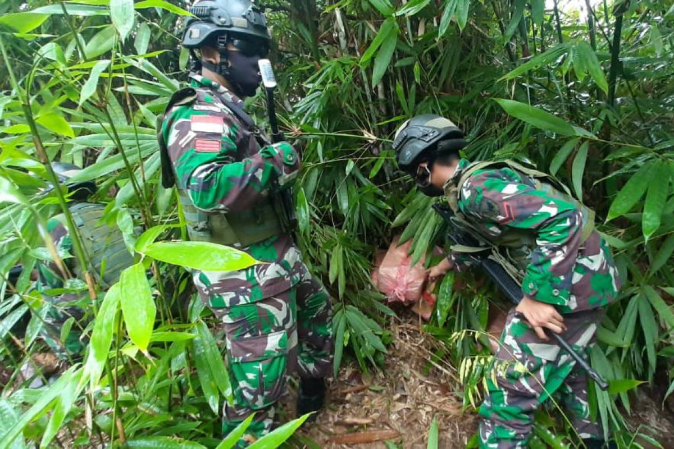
Operator: Let me know the depth of the pink plastic bag at pixel (400,274). (Unit: meters) Format: JSON
Robot: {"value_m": 2.12}
Operator: Give your best guess for how wide the pink plastic bag at pixel (400,274) is. (Unit: meters) Format: JSON
Robot: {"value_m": 0.30}
Operator: Give me the range from the camera to the black helmet at pixel (425,140). (Unit: meters) Format: JSON
Robot: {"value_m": 1.59}
Operator: what is distance between the assault rifle at pixel (508,285) and the pink plastic bag at pixel (400,274)
(Unit: meters) Format: JSON
Robot: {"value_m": 0.58}
